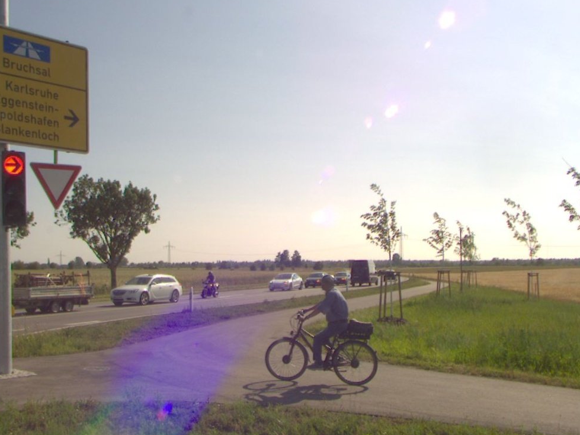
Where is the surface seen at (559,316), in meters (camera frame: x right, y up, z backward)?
(11.57, -4.16, -25.99)

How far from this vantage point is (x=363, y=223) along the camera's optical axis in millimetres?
22076

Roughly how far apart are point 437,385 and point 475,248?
50424 millimetres

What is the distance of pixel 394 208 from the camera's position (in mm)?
21930

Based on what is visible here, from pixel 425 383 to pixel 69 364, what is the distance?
624 cm

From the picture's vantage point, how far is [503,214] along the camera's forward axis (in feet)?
125

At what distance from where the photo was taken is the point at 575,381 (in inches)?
402

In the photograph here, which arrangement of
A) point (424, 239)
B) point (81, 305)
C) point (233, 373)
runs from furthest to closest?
point (424, 239)
point (81, 305)
point (233, 373)

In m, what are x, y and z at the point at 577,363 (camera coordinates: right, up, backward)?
(5.38, -2.66, -11.25)

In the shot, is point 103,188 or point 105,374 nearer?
point 105,374

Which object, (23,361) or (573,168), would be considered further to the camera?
(573,168)

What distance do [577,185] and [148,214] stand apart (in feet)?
125

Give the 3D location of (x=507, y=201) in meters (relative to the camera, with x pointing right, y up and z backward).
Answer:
(13.76, 0.85, -38.73)

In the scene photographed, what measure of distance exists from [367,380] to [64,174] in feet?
19.9

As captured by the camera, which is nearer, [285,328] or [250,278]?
[285,328]

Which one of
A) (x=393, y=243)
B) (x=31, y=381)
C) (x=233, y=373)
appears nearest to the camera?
(x=31, y=381)

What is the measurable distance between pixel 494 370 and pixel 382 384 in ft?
9.34

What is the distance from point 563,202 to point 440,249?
429 inches

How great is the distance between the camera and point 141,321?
60.7ft

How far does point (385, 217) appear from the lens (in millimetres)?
21860

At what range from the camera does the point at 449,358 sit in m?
12.1

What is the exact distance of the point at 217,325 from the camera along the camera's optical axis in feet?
63.6

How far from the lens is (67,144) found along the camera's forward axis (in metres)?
9.64
